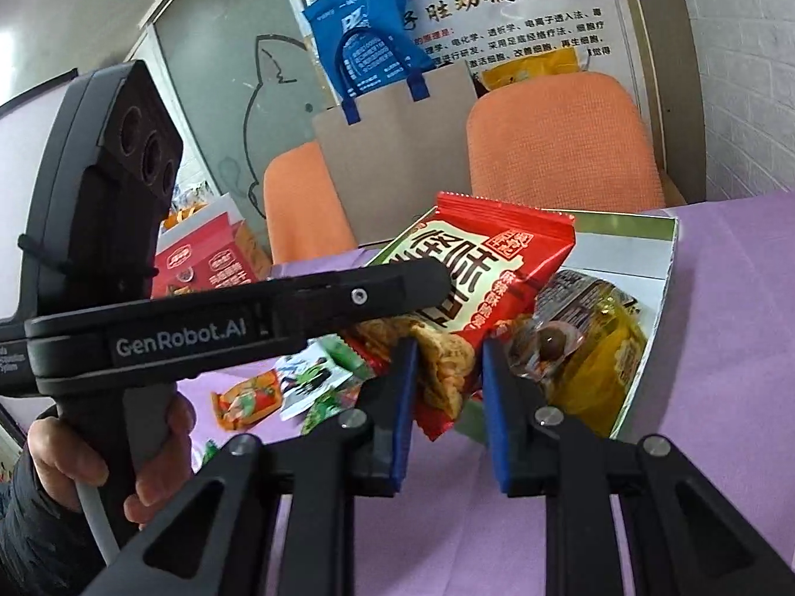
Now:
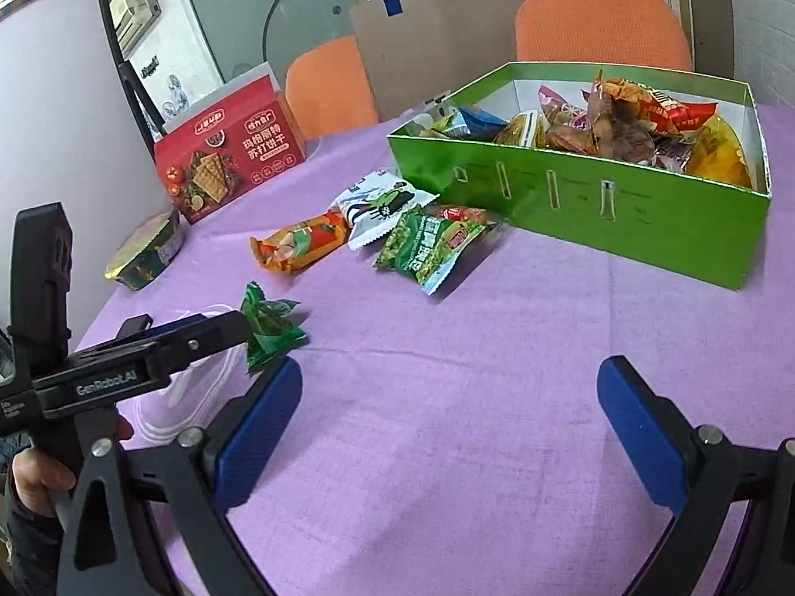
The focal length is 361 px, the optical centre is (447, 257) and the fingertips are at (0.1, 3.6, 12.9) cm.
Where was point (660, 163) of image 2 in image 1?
[558, 334]
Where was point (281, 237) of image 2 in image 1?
[234, 397]
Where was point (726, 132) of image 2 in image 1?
[618, 312]
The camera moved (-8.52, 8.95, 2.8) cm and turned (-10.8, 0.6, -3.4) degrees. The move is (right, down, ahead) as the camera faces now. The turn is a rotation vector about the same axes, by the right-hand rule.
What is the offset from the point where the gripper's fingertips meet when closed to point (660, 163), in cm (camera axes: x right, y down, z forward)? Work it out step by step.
In image 1: (558, 334)
Lens distortion: too large to triangulate
Depth ≈ 21.9 cm
Right of the camera ≈ 15.3 cm
Down from the camera ≈ -6.7 cm
Offset = (right, down, depth) - fingertips = (15.3, -6.7, 21.9) - (0.1, 3.6, 12.9) = (15.2, -10.3, 9.0) cm
Would closing now pinch that exact spot? no
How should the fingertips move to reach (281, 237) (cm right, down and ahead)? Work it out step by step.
In image 1: (234, 397)
Lens distortion: too large to triangulate
Depth ≈ 30.3 cm
Right of the camera ≈ -15.0 cm
Down from the camera ≈ -1.8 cm
Offset = (right, down, depth) - fingertips = (-15.0, -1.8, 30.3) - (0.1, 3.6, 12.9) = (-15.1, -5.4, 17.4) cm
Would closing now pinch that exact spot? no
